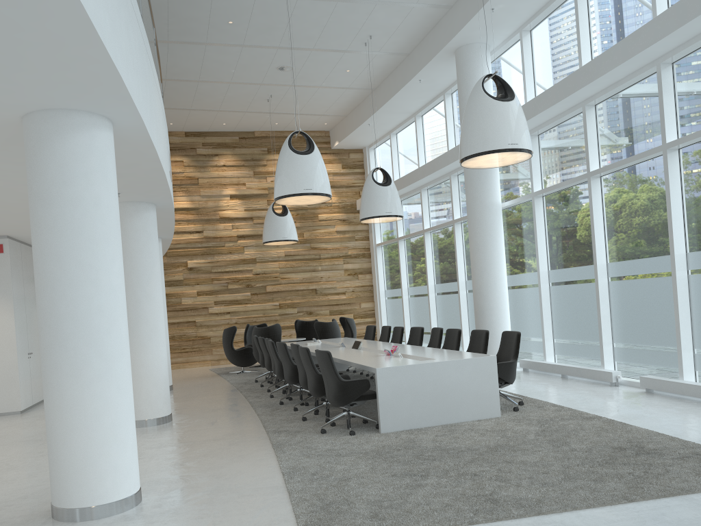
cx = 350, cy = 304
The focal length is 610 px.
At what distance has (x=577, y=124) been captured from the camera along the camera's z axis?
31.8 ft

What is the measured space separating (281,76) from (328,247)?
573 centimetres

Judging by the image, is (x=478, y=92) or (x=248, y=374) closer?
(x=478, y=92)

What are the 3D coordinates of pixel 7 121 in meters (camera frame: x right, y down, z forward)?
(-2.69, -1.44, 4.75)

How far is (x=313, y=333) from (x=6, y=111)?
12.2 metres

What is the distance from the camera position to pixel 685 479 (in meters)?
4.44

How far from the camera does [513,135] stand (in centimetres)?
701

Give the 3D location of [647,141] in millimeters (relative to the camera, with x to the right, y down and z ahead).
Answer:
(4029, -2216, 8224)

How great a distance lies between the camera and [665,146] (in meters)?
7.70

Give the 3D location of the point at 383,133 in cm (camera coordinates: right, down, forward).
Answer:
(93, -480, 1702)

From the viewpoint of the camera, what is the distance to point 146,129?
5221 mm

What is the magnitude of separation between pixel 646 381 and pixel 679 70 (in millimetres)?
3967

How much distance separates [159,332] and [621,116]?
7253 millimetres

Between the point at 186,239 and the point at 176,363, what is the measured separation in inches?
138

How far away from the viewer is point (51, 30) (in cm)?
334

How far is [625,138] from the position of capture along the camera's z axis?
865 cm

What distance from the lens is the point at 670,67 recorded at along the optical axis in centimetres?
770

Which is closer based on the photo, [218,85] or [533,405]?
[533,405]

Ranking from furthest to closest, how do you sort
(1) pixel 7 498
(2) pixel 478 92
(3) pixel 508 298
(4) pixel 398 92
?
(4) pixel 398 92, (3) pixel 508 298, (2) pixel 478 92, (1) pixel 7 498

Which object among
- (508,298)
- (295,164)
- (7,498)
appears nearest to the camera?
(7,498)

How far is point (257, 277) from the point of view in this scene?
17.6m

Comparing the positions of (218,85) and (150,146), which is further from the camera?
(218,85)

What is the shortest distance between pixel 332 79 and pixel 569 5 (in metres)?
5.95
